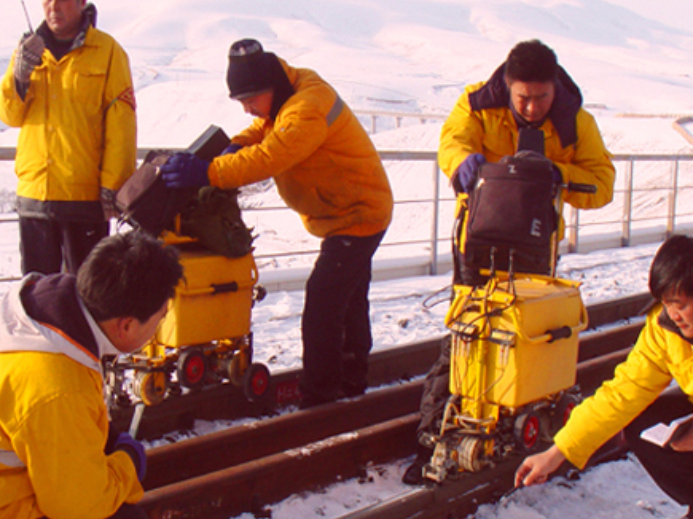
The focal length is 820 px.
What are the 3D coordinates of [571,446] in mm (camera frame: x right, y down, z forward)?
(903, 753, 3263)

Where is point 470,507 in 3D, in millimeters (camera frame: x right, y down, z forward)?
(595, 1185, 3897)

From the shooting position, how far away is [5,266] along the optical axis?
12195 millimetres

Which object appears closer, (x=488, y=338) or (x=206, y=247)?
(x=488, y=338)

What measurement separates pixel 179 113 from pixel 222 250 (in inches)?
2012

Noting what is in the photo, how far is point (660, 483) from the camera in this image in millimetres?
3598

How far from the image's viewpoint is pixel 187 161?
4289 millimetres

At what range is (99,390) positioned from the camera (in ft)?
7.88

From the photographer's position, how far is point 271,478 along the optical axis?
3.99m

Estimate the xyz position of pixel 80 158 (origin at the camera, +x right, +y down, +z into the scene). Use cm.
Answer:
(-146, -56, 457)

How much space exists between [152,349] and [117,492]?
7.31ft

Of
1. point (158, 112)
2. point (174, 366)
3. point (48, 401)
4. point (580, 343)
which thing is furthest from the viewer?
point (158, 112)

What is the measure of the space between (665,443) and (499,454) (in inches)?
35.0

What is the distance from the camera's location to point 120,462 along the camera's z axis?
8.46 ft

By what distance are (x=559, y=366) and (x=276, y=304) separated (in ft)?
12.8

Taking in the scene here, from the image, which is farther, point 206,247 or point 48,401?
point 206,247

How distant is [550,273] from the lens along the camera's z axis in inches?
162

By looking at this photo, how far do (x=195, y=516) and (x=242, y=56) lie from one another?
232cm

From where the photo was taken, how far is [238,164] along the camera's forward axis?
4362 millimetres

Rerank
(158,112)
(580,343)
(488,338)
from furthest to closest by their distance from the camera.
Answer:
(158,112), (580,343), (488,338)

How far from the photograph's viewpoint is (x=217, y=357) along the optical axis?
15.8 ft

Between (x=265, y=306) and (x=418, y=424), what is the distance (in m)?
3.10

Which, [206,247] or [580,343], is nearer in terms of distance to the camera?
[206,247]
